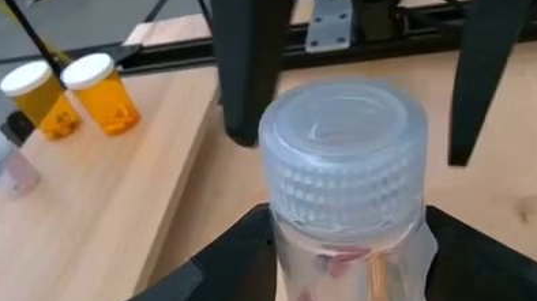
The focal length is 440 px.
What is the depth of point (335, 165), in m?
0.068
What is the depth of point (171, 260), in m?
0.358
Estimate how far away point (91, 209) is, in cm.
35.4
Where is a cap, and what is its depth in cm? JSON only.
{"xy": [344, 127], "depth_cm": 7.6}
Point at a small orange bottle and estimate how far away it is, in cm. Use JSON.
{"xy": [89, 76], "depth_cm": 37.8}
